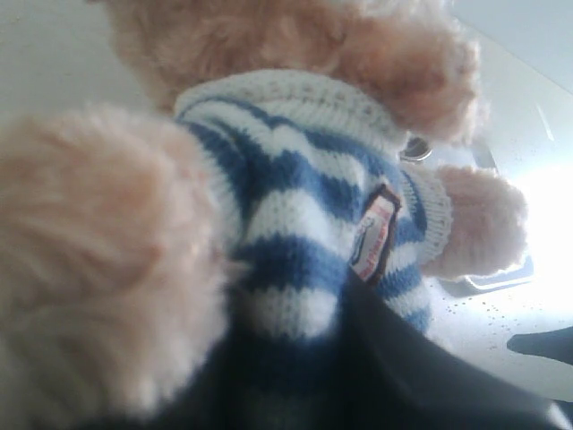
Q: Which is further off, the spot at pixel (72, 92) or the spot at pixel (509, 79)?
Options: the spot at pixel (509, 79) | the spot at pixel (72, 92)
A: the spot at pixel (509, 79)
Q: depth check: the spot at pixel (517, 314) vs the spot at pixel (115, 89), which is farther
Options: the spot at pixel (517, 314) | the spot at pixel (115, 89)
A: the spot at pixel (517, 314)
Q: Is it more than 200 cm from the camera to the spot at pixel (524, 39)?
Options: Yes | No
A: No
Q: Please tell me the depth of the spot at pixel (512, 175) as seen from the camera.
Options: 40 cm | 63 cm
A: 63 cm
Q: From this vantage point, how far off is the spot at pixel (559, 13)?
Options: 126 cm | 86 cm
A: 86 cm
